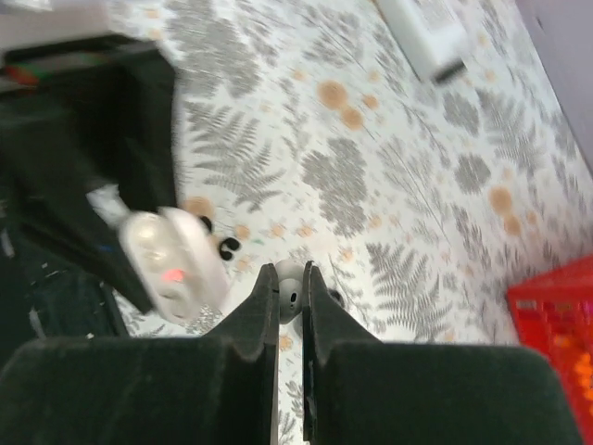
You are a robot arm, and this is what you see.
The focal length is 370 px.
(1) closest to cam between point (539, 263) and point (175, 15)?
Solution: point (175, 15)
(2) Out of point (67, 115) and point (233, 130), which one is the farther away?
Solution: point (233, 130)
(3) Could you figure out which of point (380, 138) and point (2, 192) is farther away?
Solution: point (380, 138)
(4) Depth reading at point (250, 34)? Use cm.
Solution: 46.9
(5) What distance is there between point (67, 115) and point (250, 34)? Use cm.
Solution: 39.7
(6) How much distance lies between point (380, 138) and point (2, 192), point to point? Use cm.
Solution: 42.6
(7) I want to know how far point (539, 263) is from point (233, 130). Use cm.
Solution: 47.4
